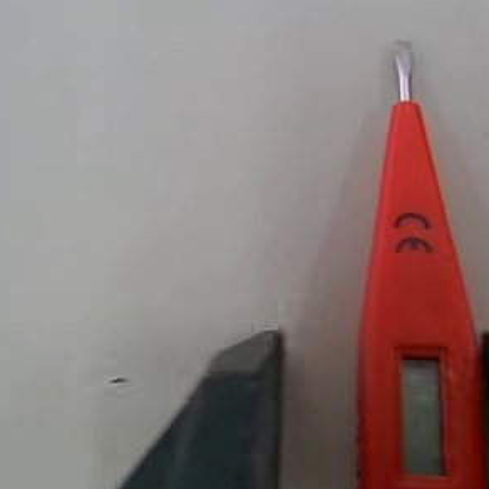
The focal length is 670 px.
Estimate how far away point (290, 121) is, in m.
0.12
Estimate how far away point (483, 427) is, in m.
0.09
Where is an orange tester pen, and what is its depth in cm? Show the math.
Position in the image: (419, 422)
Endpoints: (360, 374), (479, 374)
Span in the image = 479 - 360 = 119 px
Physical span ≈ 1.7 cm
Distance from the camera = focal length * physical span / span in the image = 670 * 1.7 / 119 = 9.6 cm
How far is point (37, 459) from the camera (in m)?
0.10
